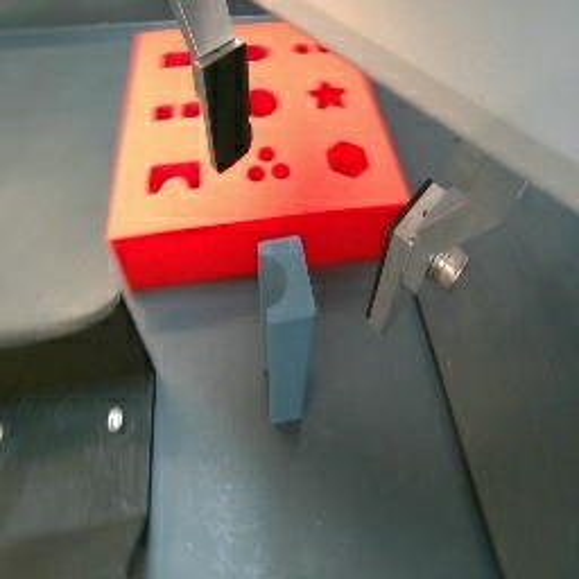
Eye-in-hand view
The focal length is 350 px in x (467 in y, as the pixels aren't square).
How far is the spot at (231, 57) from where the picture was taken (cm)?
12.9 cm

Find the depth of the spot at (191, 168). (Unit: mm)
291 mm

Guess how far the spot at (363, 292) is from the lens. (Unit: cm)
29.5 cm

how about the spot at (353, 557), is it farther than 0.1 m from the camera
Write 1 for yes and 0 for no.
1

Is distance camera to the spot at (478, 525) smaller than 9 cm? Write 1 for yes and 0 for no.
0

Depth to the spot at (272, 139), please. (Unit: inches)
11.9 in

